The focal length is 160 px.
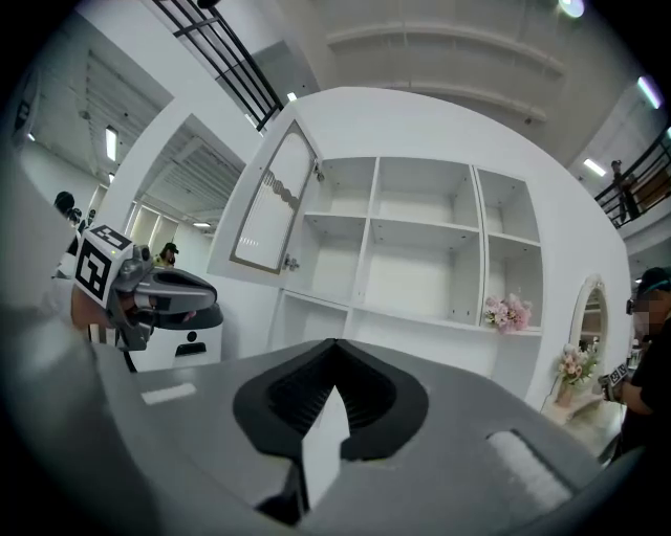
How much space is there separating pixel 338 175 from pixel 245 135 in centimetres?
137.2

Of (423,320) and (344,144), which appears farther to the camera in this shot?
(344,144)

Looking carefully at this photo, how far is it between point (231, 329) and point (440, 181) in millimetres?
1500

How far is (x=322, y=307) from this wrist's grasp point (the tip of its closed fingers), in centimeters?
68.6

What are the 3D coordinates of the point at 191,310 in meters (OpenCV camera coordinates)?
(-0.185, 0.059, 0.158)

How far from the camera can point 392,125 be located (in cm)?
90.4

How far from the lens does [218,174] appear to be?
5.807 ft

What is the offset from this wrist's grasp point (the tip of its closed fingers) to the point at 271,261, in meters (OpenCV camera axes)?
(-0.207, -0.066, 0.397)

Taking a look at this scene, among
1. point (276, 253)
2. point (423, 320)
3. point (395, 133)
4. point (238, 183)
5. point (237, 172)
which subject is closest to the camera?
point (238, 183)

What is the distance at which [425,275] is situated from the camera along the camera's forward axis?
2.144ft

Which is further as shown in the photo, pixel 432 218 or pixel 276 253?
pixel 432 218

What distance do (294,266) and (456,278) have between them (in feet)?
2.20

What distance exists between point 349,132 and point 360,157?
655mm

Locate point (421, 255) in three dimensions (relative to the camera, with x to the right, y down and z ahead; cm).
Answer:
(39.6, -4.1, 67.5)

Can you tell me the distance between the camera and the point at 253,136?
1324 millimetres

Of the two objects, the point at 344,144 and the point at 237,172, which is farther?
the point at 237,172

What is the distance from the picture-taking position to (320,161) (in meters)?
0.66

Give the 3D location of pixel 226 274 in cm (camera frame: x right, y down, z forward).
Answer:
(-27.8, 2.5, 36.0)

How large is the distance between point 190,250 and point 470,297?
550.2 centimetres

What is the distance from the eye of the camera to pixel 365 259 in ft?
1.83

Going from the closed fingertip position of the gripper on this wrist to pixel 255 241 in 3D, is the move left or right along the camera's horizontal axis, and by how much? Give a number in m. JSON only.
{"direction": "left", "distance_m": 0.227}

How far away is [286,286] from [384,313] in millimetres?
362

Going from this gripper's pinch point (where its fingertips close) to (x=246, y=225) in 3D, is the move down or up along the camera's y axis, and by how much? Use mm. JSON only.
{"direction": "up", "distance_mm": 161}

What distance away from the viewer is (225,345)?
91.5 cm

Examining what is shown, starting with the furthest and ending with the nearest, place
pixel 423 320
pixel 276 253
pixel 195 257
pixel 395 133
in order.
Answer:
pixel 195 257, pixel 395 133, pixel 276 253, pixel 423 320

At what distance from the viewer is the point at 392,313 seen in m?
0.45

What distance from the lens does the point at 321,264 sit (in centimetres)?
81.0
